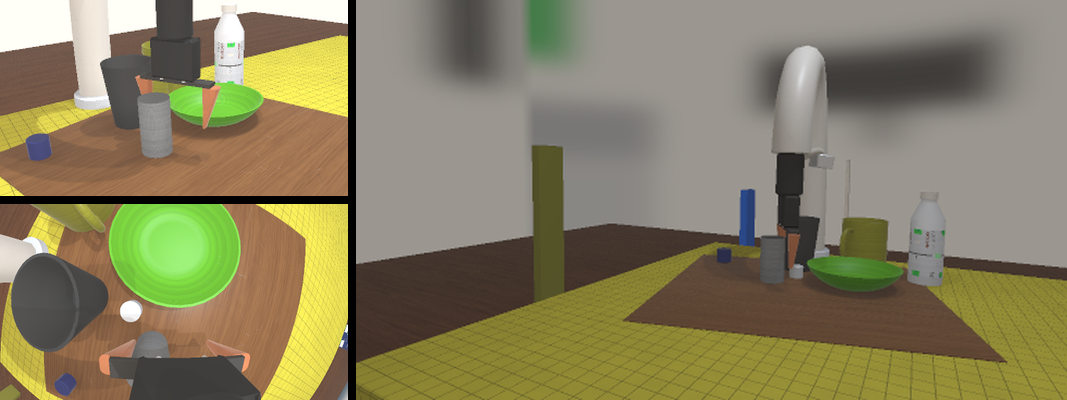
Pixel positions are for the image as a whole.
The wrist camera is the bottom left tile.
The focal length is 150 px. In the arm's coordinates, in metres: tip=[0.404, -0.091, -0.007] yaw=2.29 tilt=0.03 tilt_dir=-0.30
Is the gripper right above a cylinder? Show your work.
Cylinder: at (131, 311)
Where the gripper would land: (169, 332)
Error right in the image ≈ -0.050 m
Error up in the image ≈ 0.033 m
Image right, in the arm's axes = (cos(yaw), sin(yaw)) = (cos(2.29), sin(2.29)) = (-0.659, 0.752)
Image up, in the arm's axes = (-sin(yaw), cos(yaw)) = (-0.752, -0.659)
Move = error right · image right + error up · image up = -0.050 · (-0.659, 0.752) + 0.033 · (-0.752, -0.659) = (0.008, -0.059) m
New position = tip + move = (0.404, -0.091) + (0.008, -0.059) = (0.412, -0.150) m
Length of the move = √(0.008² + (-0.059)²) = 0.060 m
Lined up (within 0.02 m)? 0.060 ≥ 0.02, so no
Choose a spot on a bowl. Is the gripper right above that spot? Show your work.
Bowl: at (174, 245)
Where the gripper would land: (169, 332)
Error right in the image ≈ 0.004 m
Error up in the image ≈ 0.120 m
Image right, in the arm's axes = (cos(yaw), sin(yaw)) = (cos(2.29), sin(2.29)) = (-0.659, 0.752)
Image up, in the arm's axes = (-sin(yaw), cos(yaw)) = (-0.752, -0.659)
Move = error right · image right + error up · image up = 0.004 · (-0.659, 0.752) + 0.120 · (-0.752, -0.659) = (-0.093, -0.076) m
New position = tip + move = (0.404, -0.091) + (-0.093, -0.076) = (0.311, -0.167) m
Length of the move = √((-0.093)² + (-0.076)²) = 0.120 m
Lined up (within 0.02 m)? 0.120 ≥ 0.02, so no
